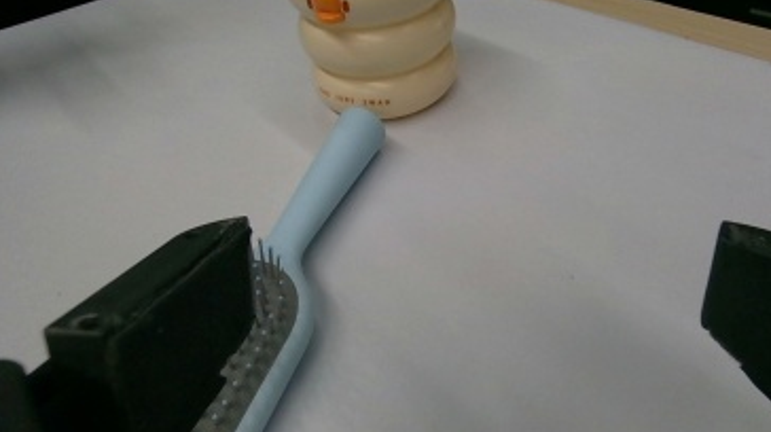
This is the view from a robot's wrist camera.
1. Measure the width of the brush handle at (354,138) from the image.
24 mm
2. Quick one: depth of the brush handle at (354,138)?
265 mm
